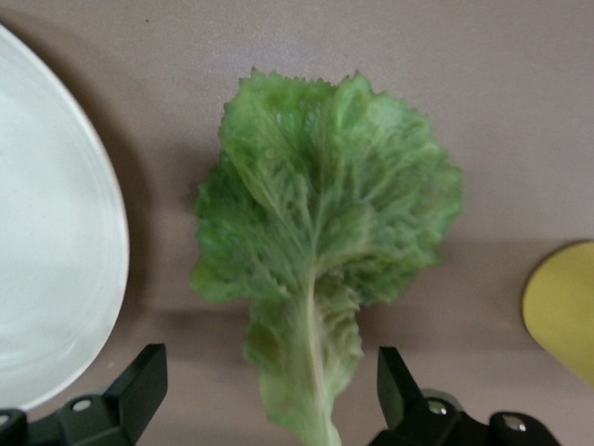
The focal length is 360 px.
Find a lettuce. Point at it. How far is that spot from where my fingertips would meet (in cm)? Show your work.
Where the fingertips would meet: pixel (275, 355), depth ≈ 16.4 cm
Lettuce: pixel (330, 197), depth ≈ 15.7 cm
Ahead = object depth - fingertip depth = 15.7 - 16.4 = -0.7 cm
Right of the fingertips ≈ 2.5 cm
Down from the fingertips ≈ -7.2 cm
Total distance = √(ahead² + right² + down²) = √((-0.7)² + 2.5² + (-7.2)²) = 7.7 cm
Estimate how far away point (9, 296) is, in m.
0.18
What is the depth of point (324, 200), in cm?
15.7
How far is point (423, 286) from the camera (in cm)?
18.7
